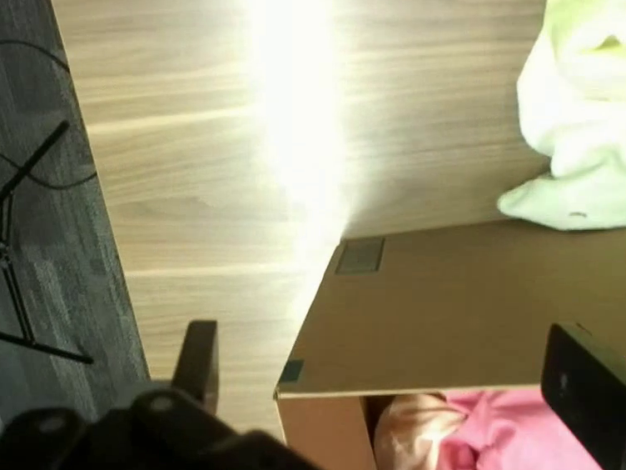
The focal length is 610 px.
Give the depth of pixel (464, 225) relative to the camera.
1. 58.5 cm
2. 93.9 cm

1

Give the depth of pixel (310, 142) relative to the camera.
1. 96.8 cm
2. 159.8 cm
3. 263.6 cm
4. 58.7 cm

4

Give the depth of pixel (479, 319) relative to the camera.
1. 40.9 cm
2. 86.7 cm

1

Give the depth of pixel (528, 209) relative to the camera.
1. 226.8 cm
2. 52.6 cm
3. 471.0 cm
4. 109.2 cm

2

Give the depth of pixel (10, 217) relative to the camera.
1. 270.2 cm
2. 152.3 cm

2

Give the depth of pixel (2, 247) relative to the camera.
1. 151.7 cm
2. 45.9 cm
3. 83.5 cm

1

